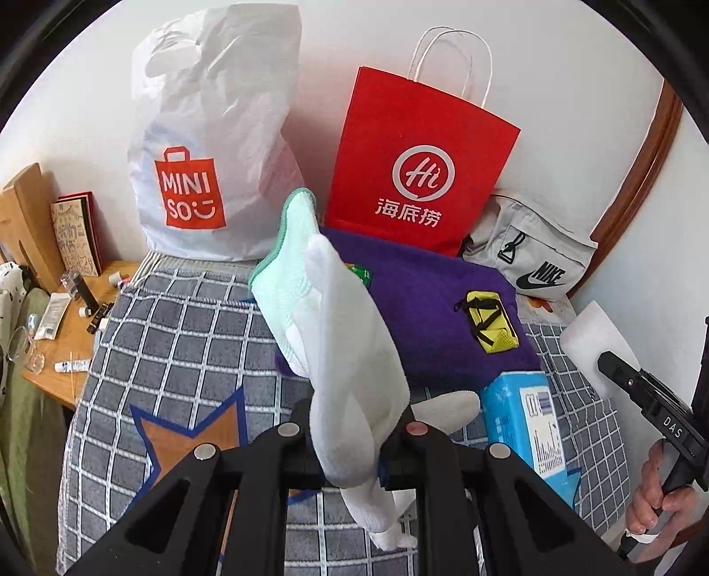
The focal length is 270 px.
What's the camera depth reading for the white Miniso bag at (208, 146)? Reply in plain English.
About 19.7 cm.
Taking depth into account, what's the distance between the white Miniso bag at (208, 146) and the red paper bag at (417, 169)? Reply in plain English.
They're about 25.0 cm apart.
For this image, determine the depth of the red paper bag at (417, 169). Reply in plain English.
Its depth is about 31.4 cm.
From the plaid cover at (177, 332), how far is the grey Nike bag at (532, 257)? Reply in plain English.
It's about 56.0 cm.
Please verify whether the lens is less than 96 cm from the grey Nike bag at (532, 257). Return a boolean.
true
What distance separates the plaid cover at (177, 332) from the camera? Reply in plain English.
27.1 cm or so.
